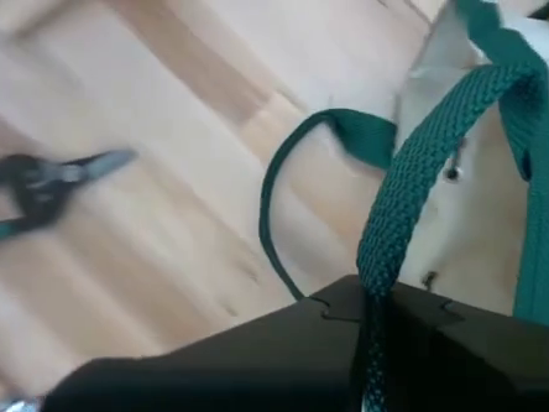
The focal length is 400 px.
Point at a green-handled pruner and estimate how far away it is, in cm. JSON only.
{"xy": [41, 181], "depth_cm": 24.3}
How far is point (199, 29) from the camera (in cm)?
24.3
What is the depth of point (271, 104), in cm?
24.5
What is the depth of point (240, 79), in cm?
24.5
